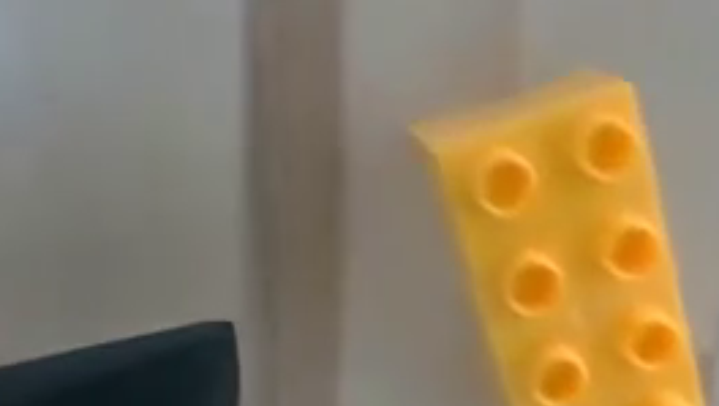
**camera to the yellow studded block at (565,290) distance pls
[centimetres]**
12.8 cm

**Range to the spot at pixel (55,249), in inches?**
5.5 in

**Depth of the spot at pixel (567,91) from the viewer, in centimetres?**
13.5 cm

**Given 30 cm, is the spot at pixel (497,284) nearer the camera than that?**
Yes

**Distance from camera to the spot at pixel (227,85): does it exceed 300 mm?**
No

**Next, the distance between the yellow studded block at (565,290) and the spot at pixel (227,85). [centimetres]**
6.0 cm

